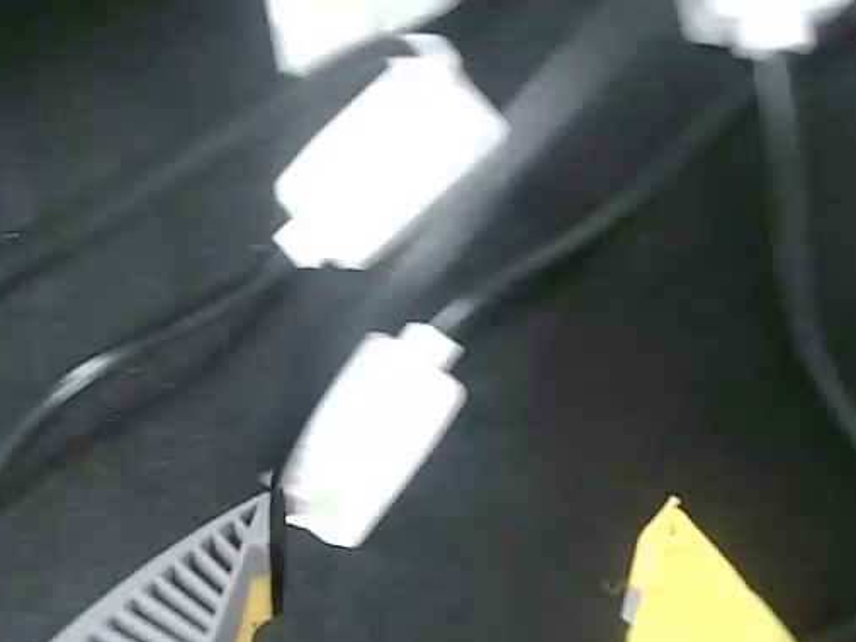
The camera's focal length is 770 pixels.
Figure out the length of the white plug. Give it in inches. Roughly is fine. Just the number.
2

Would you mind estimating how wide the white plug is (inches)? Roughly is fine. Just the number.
1

